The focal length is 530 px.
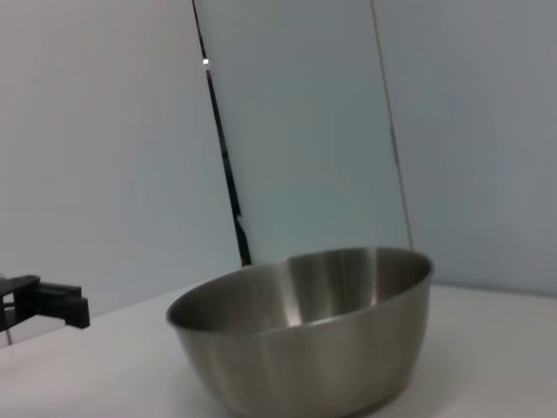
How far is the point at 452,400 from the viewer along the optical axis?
1.297ft

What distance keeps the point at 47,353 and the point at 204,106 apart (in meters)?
0.49

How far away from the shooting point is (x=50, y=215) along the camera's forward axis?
0.80m

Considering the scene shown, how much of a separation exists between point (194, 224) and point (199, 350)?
59.2 cm

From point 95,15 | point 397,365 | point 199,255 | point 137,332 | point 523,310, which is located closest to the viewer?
point 397,365

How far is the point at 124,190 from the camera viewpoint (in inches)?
34.28

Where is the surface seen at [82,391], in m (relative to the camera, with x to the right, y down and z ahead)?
(-0.205, 0.184, 0.539)

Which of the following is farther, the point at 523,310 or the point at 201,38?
the point at 201,38

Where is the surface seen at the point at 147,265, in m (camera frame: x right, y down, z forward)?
(-0.233, 0.093, 0.899)

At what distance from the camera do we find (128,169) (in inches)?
34.43

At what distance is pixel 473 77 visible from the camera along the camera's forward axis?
57.2 cm

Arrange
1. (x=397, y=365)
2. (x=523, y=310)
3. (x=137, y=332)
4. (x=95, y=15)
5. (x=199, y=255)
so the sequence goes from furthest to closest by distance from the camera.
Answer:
(x=199, y=255), (x=95, y=15), (x=137, y=332), (x=523, y=310), (x=397, y=365)

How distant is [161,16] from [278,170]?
1.091 feet

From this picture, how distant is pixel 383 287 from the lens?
505 millimetres

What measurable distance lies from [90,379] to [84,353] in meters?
0.10

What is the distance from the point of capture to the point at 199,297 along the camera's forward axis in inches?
19.62

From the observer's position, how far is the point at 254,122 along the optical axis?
899mm

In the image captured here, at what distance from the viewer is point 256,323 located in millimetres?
533

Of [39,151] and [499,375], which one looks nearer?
[499,375]

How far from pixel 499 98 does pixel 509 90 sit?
1.4 cm

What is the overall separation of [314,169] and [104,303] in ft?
1.31

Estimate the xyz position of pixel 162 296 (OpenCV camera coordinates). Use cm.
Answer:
(-20.9, 14.8, 90.6)

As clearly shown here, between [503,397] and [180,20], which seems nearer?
[503,397]
